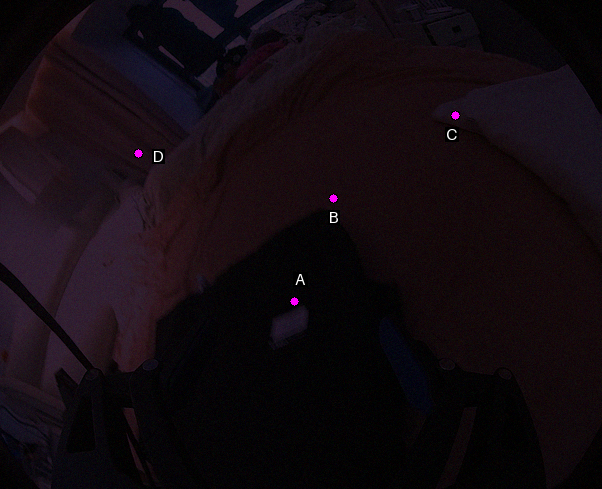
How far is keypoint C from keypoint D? 182.1 cm
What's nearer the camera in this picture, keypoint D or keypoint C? keypoint C
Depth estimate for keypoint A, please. 25.5 cm
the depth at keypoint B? 34.0 cm
